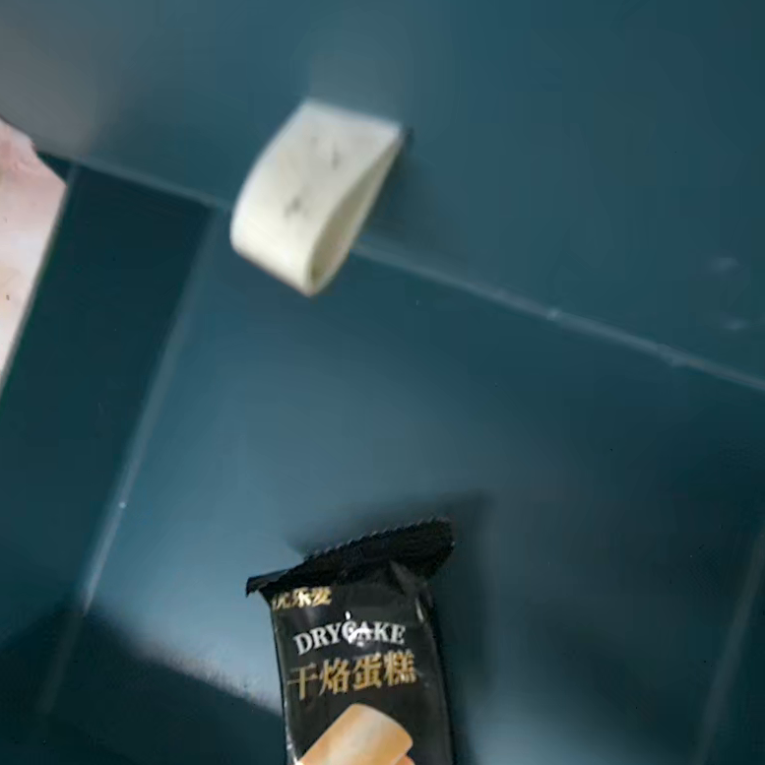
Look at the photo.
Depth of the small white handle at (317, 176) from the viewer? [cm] 7.8 cm
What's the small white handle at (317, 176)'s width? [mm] 14 mm
